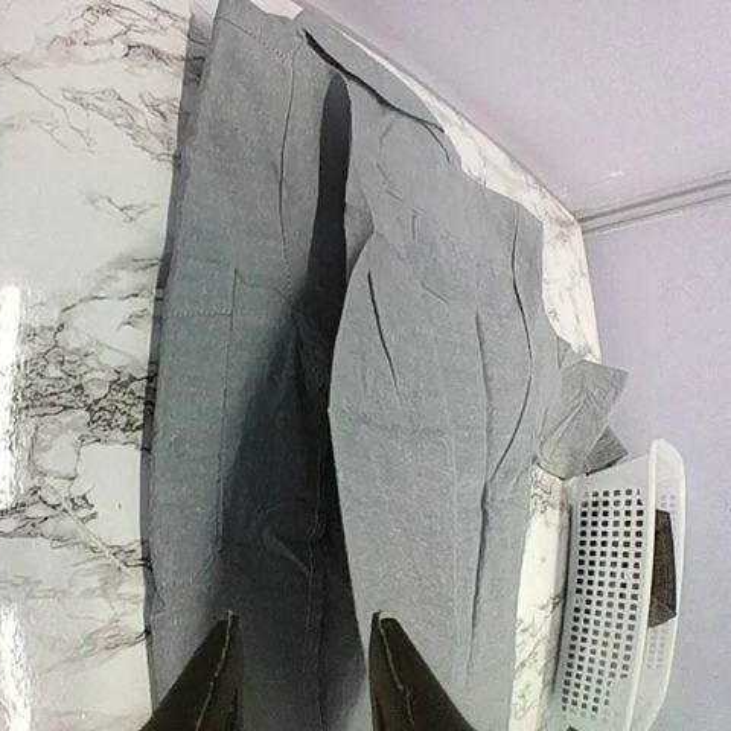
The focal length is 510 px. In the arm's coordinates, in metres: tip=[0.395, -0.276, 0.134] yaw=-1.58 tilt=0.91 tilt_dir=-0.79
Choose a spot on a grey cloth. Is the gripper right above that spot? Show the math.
Grey cloth: pixel (355, 319)
Going straight down, the gripper lands at: (97, 550)
Error right in the image ≈ 0.132 m
Error up in the image ≈ 0.112 m
Image right, in the arm's axes = (cos(yaw), sin(yaw)) = (cos(-1.58), sin(-1.58)) = (-0.009, -1.000)
Image up, in the arm's axes = (-sin(yaw), cos(yaw)) = (1.000, -0.009)
Move = error right × image right + error up × image up = 0.132 × (-0.009, -1.000) + 0.112 × (1.000, -0.009) = (0.111, -0.133) m
New position = tip + move = (0.395, -0.276) + (0.111, -0.133) = (0.506, -0.409) m
Length of the move = √(0.111² + (-0.133)²) = 0.173 m
Lined up (within 0.02 m)? 0.173 ≥ 0.02, so no
